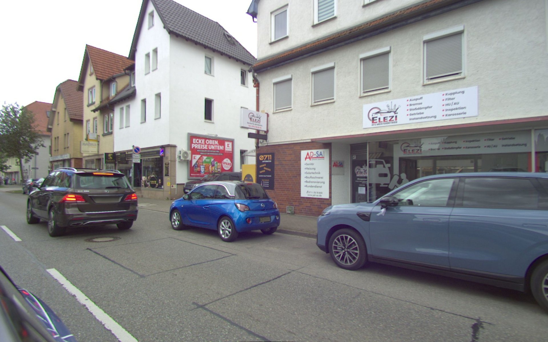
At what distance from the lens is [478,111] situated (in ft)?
23.5

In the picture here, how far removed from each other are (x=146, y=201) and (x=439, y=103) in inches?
323

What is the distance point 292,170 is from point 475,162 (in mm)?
10531

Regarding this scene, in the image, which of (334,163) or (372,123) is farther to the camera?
(334,163)

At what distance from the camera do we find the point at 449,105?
7575 mm

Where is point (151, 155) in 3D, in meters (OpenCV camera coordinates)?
(-7.70, -0.92, 18.53)

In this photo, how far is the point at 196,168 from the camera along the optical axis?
715 inches

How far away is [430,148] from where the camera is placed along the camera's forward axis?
7907 mm

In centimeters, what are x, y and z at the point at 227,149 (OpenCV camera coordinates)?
(-301, -141, 2002)

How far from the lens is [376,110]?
8854 mm

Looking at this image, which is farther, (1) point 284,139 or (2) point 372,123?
(1) point 284,139

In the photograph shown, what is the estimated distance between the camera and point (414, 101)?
813 centimetres

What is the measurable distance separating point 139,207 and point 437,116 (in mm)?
8147

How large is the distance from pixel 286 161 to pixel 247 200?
453 centimetres

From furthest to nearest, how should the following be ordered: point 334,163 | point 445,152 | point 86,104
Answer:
point 86,104 > point 334,163 > point 445,152

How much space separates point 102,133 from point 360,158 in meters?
23.0

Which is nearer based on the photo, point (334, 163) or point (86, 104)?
point (334, 163)

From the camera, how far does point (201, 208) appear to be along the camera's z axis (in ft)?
24.7

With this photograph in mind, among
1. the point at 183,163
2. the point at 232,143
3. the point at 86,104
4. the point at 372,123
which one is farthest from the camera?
the point at 86,104

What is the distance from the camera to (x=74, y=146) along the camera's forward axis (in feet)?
98.7

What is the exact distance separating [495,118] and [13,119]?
3875 centimetres

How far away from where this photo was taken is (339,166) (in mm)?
10173

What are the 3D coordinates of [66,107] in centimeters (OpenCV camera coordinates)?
(-2298, -691, 3218)
